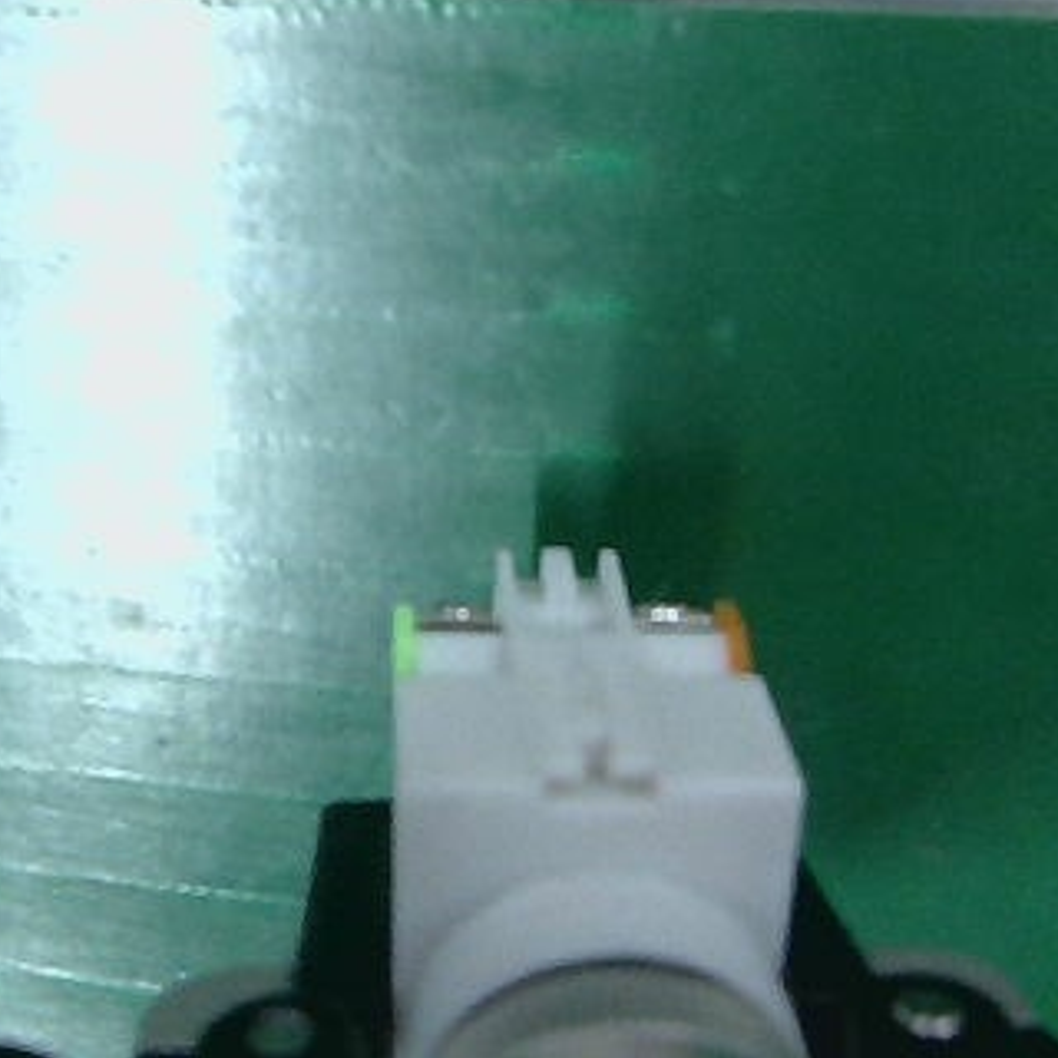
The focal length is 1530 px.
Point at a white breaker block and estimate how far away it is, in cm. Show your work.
Pixel: (596, 775)
Edges: (395, 829), (798, 829)
Size in the image = 798 - 395 = 403 px
Physical size ≈ 3.2 cm
Depth = focal length · physical size / size in the image = 1530 · 3.2 / 403 = 12.1 cm
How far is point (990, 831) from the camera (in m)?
0.156
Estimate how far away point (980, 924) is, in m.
0.160
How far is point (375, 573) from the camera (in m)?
0.164
